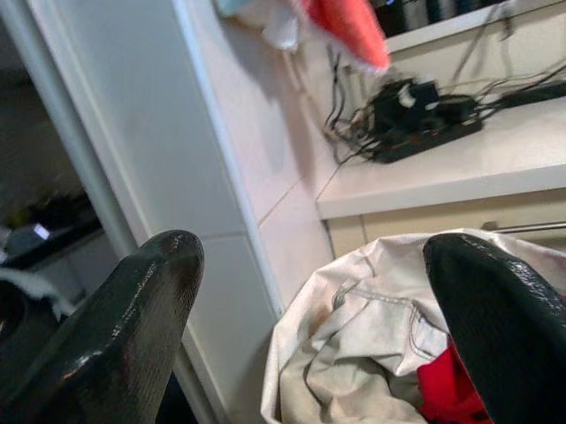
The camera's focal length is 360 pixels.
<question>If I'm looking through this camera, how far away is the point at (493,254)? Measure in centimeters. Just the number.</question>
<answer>7.7</answer>
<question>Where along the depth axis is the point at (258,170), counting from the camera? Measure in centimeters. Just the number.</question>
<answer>39.6</answer>
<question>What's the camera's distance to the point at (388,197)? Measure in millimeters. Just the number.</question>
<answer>564</answer>
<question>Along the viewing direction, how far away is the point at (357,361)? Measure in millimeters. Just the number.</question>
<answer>311</answer>
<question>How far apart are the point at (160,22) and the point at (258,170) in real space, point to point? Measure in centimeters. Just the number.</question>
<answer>16.7</answer>
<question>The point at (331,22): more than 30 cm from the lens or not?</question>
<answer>Yes.</answer>
